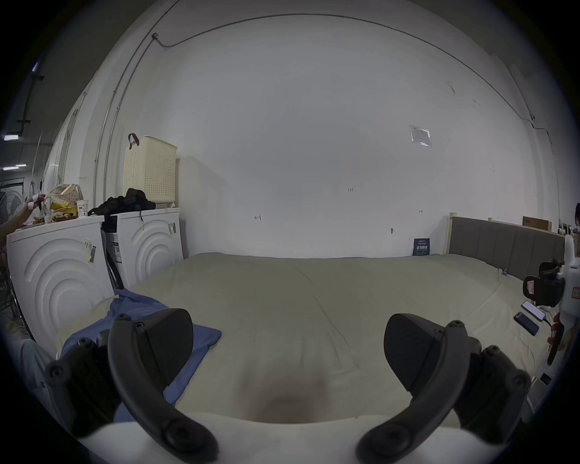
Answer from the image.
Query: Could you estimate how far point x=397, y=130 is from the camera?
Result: The photo places point x=397, y=130 at a depth of 1015 millimeters.
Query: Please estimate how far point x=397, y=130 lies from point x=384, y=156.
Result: The real-world distance between point x=397, y=130 and point x=384, y=156 is approximately 289 millimeters.
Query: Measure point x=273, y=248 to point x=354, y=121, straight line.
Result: distance from point x=273, y=248 to point x=354, y=121 is roughly 1125 millimeters
